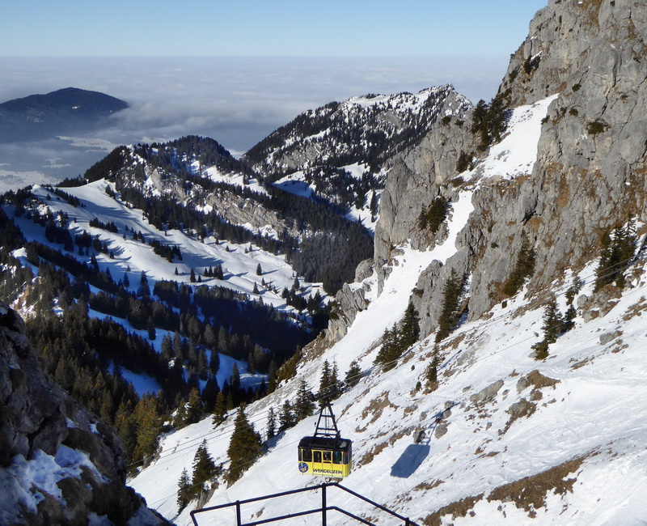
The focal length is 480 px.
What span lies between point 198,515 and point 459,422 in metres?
23.5

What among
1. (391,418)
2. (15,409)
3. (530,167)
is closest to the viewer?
(15,409)

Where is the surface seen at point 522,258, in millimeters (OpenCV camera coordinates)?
(20799, -466, 50750)

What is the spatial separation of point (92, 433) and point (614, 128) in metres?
52.4

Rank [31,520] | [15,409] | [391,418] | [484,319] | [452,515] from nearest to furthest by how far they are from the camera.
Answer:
[31,520]
[15,409]
[452,515]
[391,418]
[484,319]

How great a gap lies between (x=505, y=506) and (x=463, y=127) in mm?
67862

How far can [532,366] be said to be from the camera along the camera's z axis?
101 ft

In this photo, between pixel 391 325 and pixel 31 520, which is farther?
pixel 391 325

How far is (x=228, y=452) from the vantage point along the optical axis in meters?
45.9

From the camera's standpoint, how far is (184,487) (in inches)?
1806

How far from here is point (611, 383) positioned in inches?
937

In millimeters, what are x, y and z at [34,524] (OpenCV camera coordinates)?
(-7166, 6485, 12008)

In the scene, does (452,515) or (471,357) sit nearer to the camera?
(452,515)

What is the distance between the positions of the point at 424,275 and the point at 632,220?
25360mm

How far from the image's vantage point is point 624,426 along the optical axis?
20.1 m

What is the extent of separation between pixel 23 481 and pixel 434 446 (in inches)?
859

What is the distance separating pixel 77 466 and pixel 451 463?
18154mm

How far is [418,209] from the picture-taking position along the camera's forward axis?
79438 mm

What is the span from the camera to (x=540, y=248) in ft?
166

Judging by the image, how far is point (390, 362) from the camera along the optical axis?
52906 mm

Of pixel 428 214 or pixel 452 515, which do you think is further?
pixel 428 214

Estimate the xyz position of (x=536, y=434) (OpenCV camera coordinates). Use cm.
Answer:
(1021, 823, 2320)

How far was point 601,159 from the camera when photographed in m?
49.1
